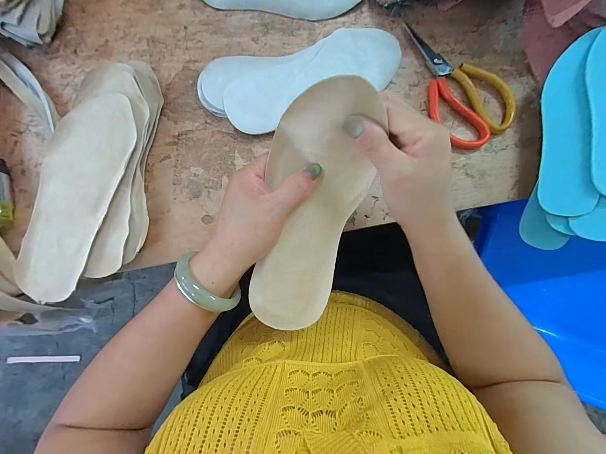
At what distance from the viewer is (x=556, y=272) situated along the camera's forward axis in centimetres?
69.2

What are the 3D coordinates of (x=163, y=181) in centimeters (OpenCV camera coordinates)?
(-17.7, -5.9, 34.2)

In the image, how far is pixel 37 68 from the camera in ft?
1.17

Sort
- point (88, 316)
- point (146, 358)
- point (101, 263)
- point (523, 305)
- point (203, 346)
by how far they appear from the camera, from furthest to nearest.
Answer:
point (523, 305) → point (88, 316) → point (203, 346) → point (101, 263) → point (146, 358)

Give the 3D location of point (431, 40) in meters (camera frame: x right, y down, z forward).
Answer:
(0.176, -0.255, 0.369)

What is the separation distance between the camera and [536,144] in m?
0.34

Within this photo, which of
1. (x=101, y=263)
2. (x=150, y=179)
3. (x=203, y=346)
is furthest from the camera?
(x=203, y=346)

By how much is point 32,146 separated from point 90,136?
3.90 inches

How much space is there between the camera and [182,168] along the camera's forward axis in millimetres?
345

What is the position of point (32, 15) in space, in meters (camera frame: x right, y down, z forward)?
(-0.329, -0.257, 0.325)

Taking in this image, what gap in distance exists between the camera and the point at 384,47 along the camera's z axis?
1.160 feet

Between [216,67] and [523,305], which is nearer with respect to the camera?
[216,67]

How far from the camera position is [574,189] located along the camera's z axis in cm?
30.6

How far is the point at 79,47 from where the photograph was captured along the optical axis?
365mm

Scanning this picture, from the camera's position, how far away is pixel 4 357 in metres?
1.00

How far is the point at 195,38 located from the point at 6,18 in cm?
21.2

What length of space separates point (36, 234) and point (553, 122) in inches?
24.23

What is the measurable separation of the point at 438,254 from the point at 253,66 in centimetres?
31.4

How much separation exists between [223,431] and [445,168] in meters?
0.24

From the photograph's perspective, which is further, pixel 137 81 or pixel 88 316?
pixel 88 316

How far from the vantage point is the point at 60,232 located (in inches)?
12.15

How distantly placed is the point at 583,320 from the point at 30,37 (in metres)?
1.16

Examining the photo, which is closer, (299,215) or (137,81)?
(299,215)
